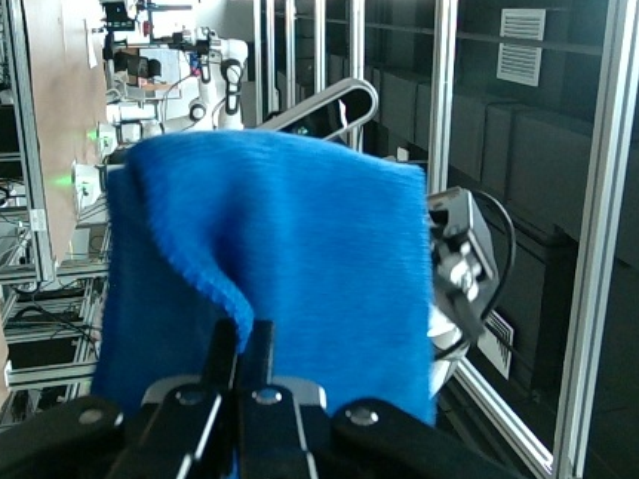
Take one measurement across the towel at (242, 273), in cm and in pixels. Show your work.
True size ~ 9.4 cm
Endpoints: (110, 270), (430, 278)
Size in pixels = sqrt((430 - 110)**2 + (278 - 270)**2) = 320 px
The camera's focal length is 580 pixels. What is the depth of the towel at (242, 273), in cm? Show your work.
Depth = focal length * true size / size in pixels = 580 * 9.4 / 320 = 17.0 cm
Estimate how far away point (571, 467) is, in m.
1.019
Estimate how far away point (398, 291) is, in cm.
16.8
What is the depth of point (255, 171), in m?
0.162
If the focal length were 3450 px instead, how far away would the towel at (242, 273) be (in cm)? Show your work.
Depth = focal length * true size / size in pixels = 3450 * 9.4 / 320 = 101.3 cm
